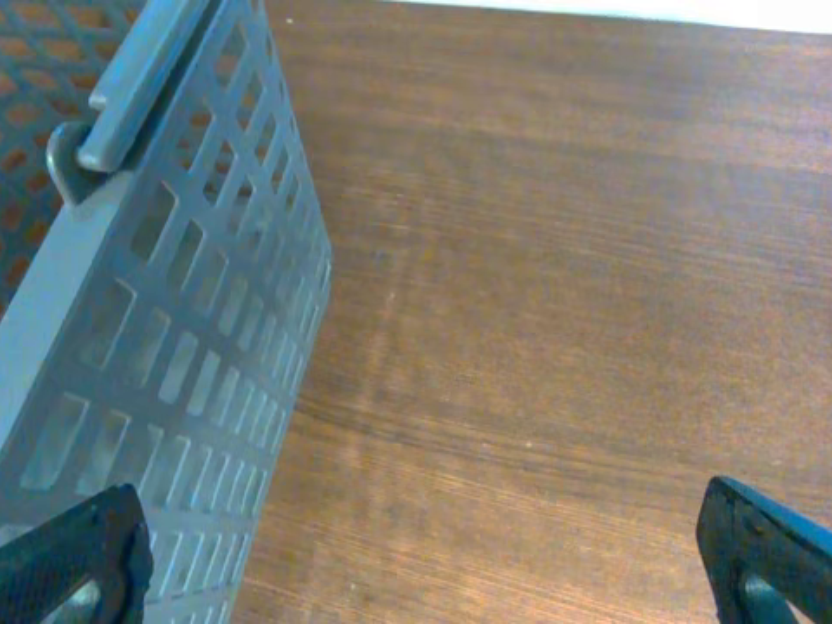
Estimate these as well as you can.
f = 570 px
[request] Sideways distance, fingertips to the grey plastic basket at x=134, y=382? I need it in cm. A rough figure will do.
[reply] Just about 10 centimetres left.
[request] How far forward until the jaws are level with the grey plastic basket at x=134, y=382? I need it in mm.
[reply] Roughly 89 millimetres ahead of the tips.
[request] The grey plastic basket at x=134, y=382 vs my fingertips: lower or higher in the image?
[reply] In the image, the grey plastic basket at x=134, y=382 appears higher than the fingertips.
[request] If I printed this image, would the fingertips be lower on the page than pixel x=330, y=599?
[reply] No.
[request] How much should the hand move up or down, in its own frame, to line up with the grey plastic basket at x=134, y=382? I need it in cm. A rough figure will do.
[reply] Go 3 centimetres down.
